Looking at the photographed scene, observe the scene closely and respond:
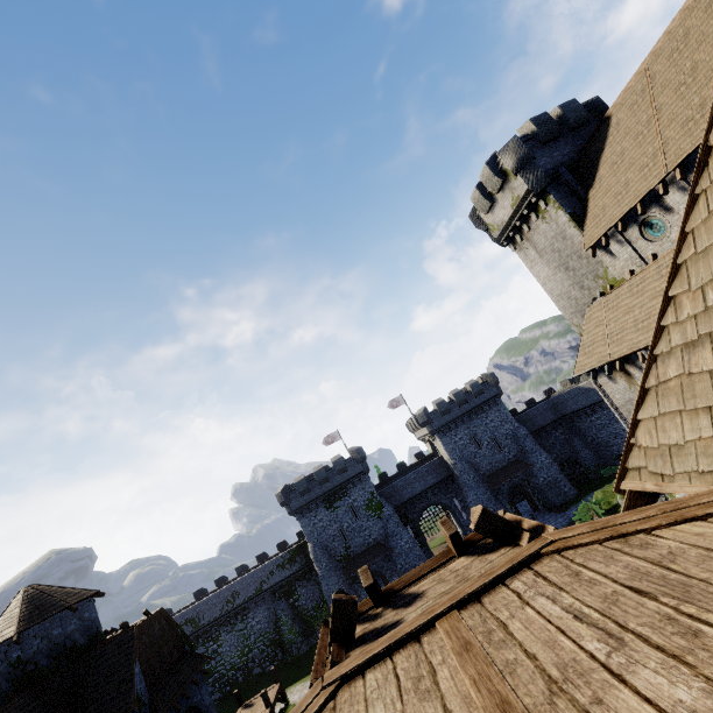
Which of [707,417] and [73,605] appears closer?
[707,417]

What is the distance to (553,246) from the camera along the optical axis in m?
24.8

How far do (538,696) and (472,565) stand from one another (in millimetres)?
2251

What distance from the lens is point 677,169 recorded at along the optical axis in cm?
1591

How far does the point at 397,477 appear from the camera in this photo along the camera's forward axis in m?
51.8

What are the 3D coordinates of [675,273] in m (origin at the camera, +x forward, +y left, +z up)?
(4.10, -3.46, 0.90)

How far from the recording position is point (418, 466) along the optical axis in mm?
52186

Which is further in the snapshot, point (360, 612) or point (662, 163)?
point (662, 163)

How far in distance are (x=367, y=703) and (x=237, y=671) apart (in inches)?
2111

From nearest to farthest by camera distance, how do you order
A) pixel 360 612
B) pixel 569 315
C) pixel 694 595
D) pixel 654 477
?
pixel 694 595, pixel 654 477, pixel 360 612, pixel 569 315

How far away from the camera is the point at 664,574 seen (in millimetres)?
2629

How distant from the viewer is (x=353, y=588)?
42013 millimetres

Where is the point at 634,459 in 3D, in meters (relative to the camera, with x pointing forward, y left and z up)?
(4.46, -3.31, -1.23)

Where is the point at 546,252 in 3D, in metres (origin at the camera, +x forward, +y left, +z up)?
(25.58, -12.93, 7.05)

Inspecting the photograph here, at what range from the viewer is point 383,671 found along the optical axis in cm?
333

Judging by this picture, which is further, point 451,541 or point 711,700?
point 451,541

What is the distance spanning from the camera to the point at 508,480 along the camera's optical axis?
150 feet

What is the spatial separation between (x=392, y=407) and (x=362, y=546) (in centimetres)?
2025

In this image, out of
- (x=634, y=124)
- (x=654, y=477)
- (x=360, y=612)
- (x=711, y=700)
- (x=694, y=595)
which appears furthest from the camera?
(x=634, y=124)

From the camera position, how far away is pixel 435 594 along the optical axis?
420 centimetres

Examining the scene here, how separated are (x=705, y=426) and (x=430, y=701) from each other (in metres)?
3.47

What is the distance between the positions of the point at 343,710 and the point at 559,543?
8.23 feet

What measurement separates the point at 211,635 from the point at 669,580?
5514 cm
